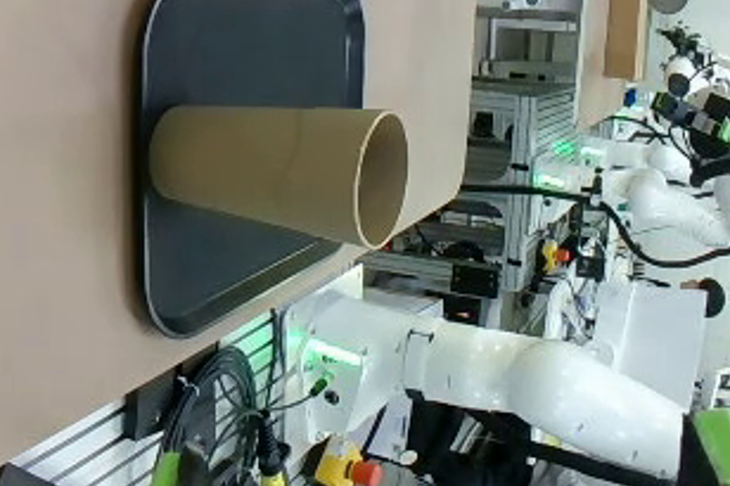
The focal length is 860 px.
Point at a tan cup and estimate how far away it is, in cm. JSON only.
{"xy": [309, 171], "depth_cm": 50.1}
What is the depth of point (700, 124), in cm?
114.2
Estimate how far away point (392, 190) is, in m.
0.567
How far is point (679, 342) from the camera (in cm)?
253.3
